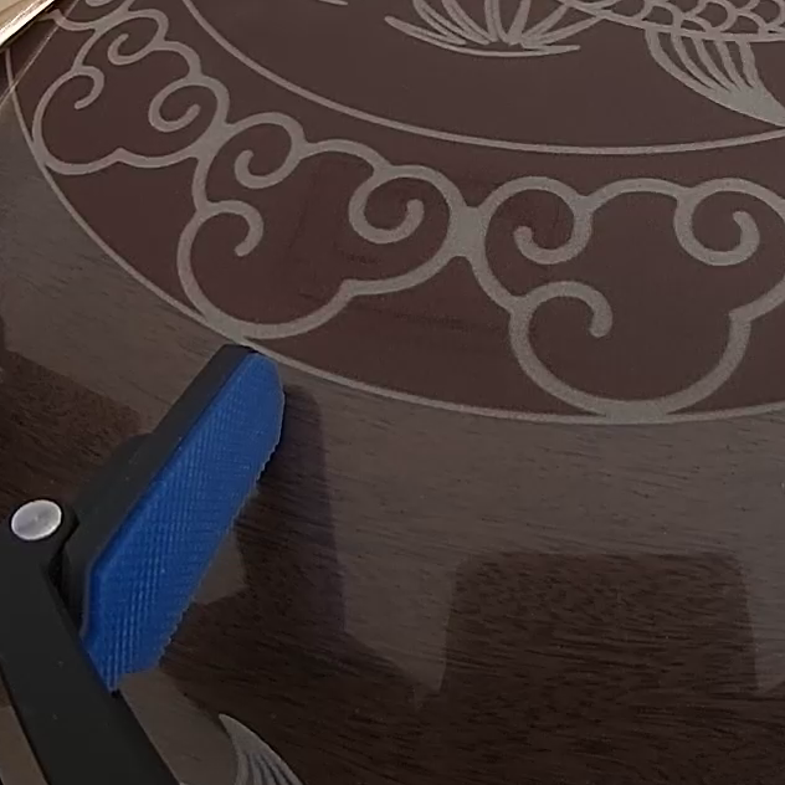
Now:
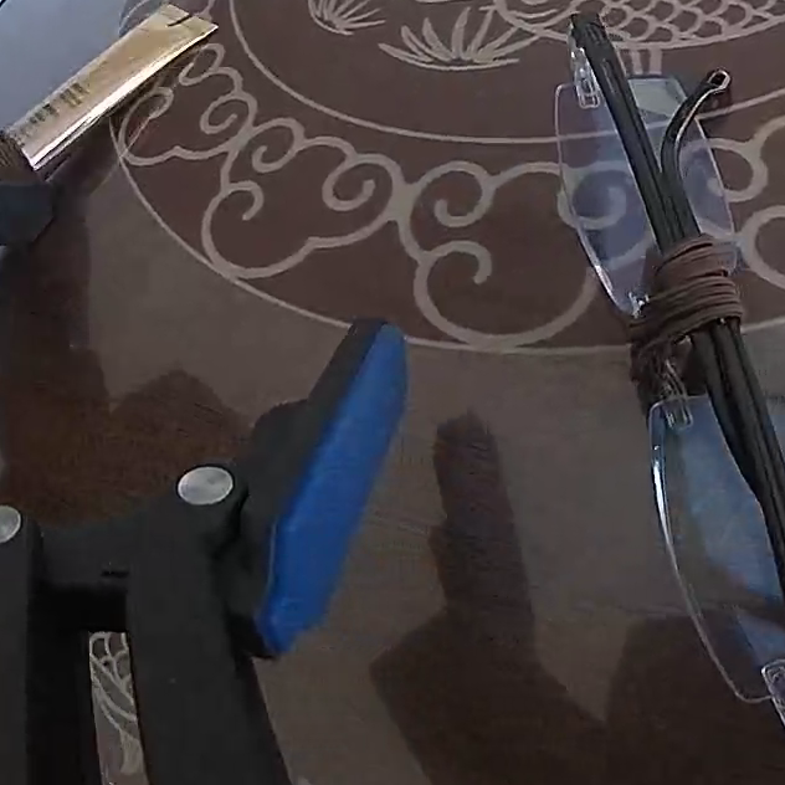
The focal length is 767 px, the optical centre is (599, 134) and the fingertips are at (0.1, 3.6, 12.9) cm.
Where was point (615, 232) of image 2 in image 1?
[753, 268]
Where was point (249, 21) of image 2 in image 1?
out of view
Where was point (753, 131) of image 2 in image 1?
out of view
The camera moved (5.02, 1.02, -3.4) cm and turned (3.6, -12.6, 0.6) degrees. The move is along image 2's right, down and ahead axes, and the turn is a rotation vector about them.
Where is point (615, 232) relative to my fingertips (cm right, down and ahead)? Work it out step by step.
Match in image 1: (753, 268)
Lens distortion: small
With the camera's turn undone = (753, 268) rotated by (-3.6, 12.6, -0.6) degrees = (945, 328)
Disparity in x = 945 - 615 = 330 px
Pixels from centre = 945 - 599 = 346 px
Depth = (focal length × move right - pixels from centre × move ahead) / disparity = (767 × 5.02 - 346 × (-3.4)) / 330 = (3850.34 - (-1176.4)) / 330 = 5026.74 / 330 = 15.2 cm
Right of the camera = (x - centre x) × depth / focal length = (615 - 599) × 15.2 / 767 = 0.3 cm
Down from the camera = (y - centre y) × depth / focal length = (232 - 134) × 15.2 / 767 = 1.9 cm
From the fingertips = (right, down, depth) - fingertips = (0.3, 1.9, 15.2) - (0.1, 3.6, 12.9) = (0.2, -1.7, 2.3) cm
Between the fingers? no
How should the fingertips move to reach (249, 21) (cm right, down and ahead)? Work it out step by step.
Match in image 1: out of view, so can't triangulate
Depth ≈ 22.5 cm
Right of the camera ≈ -11.2 cm
Down from the camera ≈ -3.6 cm
From the fingertips = (right, down, depth) - fingertips = (-11.2, -3.6, 22.5) - (0.1, 3.6, 12.9) = (-11.3, -7.2, 9.6) cm
Between the fingers? no
